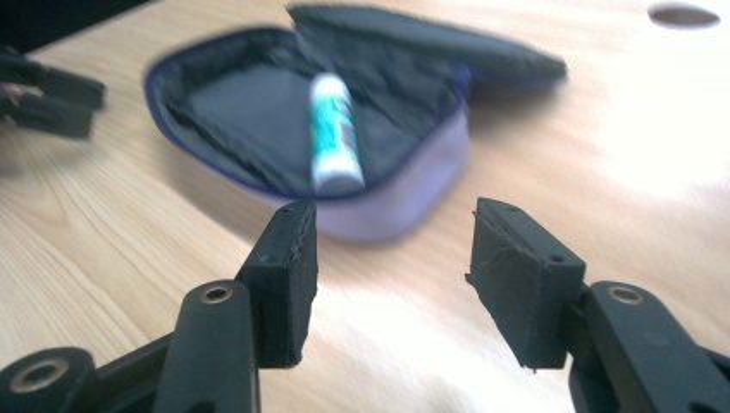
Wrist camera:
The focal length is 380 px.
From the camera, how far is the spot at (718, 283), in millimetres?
approximately 159 millimetres
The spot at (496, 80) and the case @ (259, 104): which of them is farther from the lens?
the case @ (259, 104)
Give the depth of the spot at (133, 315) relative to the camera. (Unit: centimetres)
approximately 17.8 centimetres
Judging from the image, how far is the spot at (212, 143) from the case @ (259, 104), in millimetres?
approximately 53 millimetres
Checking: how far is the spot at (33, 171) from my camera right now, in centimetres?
approximately 26.4 centimetres
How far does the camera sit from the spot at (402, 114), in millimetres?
approximately 247 millimetres
